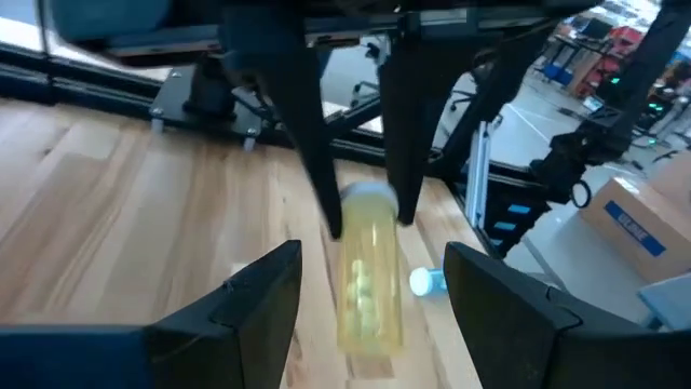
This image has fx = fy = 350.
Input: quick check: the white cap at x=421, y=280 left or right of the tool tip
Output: From what I can see, right.
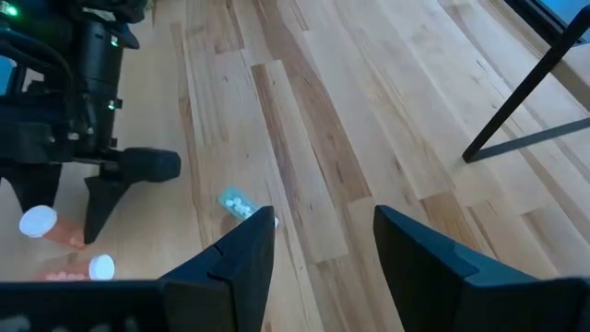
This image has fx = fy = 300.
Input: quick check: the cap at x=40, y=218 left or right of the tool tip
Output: From what I can see, left.
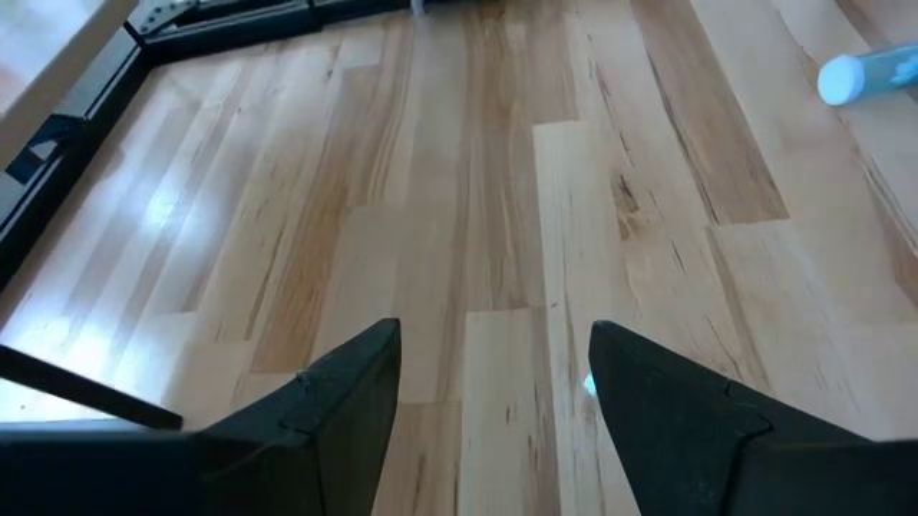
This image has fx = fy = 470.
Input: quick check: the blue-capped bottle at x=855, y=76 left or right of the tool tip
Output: From what I can see, right.
